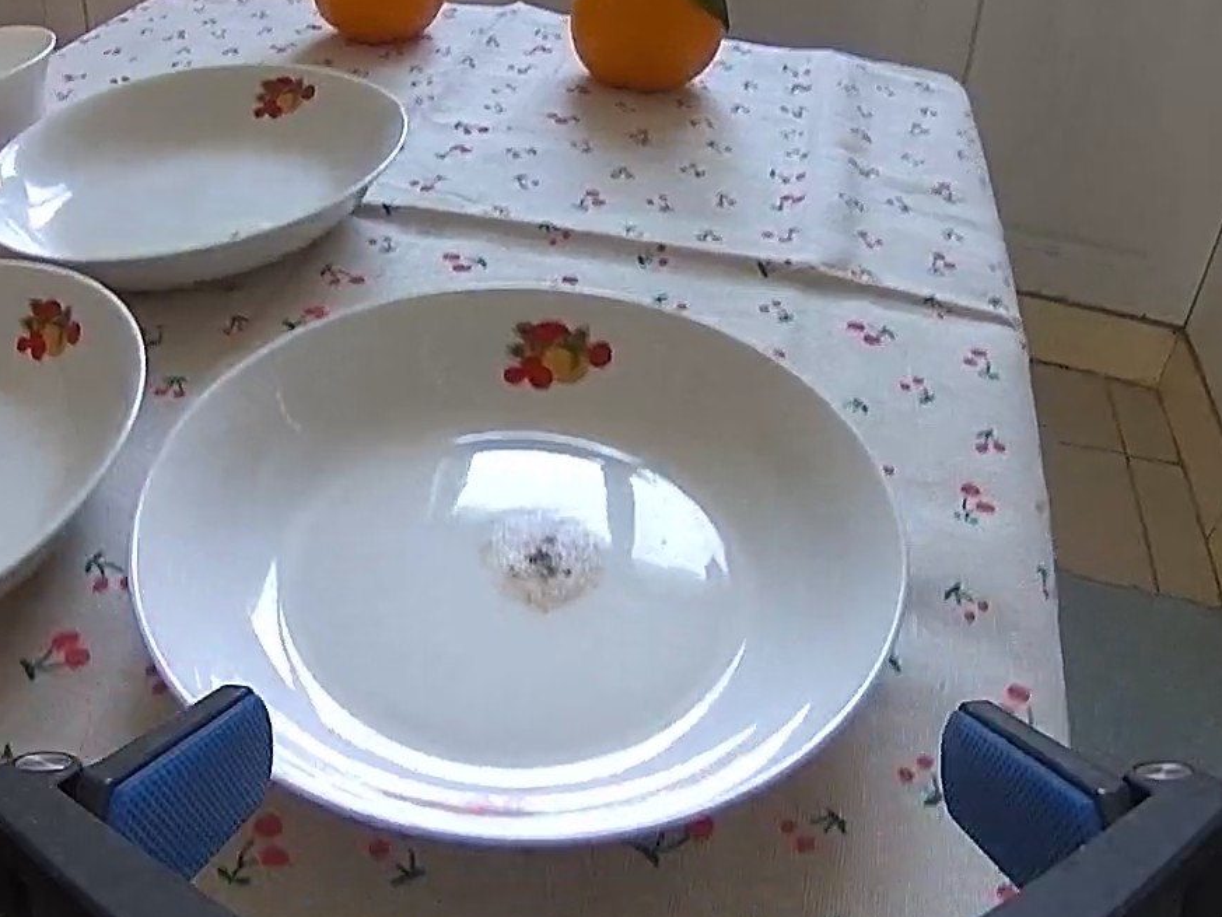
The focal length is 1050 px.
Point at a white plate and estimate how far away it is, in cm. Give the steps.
Location: (571, 578)
Endpoints: (133, 565), (904, 565)
Apparent span = 904 - 133 = 771 px
True span ≈ 17.4 cm
Depth = focal length × true span / apparent span = 1050 × 17.4 / 771 = 23.7 cm
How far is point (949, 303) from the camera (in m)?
0.381
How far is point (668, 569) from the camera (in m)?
0.260
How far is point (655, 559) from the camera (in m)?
0.264
